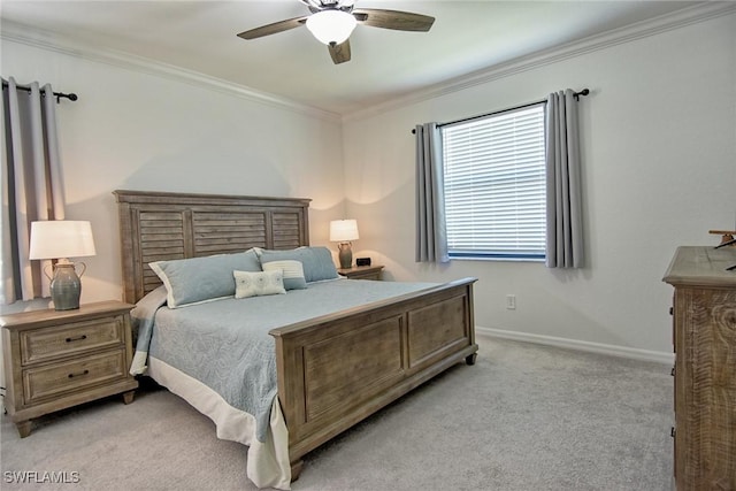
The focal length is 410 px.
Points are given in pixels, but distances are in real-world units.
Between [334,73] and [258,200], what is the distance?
4.70 feet

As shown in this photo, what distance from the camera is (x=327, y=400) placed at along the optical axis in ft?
6.75

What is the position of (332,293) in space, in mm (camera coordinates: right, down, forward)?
(-270, 372, 3129)

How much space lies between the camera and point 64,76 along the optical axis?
9.82 ft

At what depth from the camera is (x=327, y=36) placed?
7.32 feet

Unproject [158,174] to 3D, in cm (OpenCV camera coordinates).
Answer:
(-179, -61, 347)

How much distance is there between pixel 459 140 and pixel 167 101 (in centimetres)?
279

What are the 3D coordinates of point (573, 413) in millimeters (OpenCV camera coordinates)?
(1197, 979, 2367)

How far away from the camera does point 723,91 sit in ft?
9.36

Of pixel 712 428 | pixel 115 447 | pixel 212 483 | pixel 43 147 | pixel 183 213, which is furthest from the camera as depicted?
pixel 183 213

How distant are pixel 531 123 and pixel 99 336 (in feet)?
12.5

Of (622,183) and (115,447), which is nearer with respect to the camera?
(115,447)

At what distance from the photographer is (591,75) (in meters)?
3.36

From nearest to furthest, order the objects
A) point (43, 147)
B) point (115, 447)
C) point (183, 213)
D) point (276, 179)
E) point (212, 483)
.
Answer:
point (212, 483), point (115, 447), point (43, 147), point (183, 213), point (276, 179)

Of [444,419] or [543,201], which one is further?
[543,201]

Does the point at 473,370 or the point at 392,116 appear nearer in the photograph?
the point at 473,370

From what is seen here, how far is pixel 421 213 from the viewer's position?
435 cm

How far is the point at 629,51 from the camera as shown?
10.4 feet

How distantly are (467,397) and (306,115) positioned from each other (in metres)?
3.55

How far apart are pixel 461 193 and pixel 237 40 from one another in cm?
251

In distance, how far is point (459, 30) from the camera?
3.04 meters

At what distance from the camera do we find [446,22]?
291cm

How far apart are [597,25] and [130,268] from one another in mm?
4037
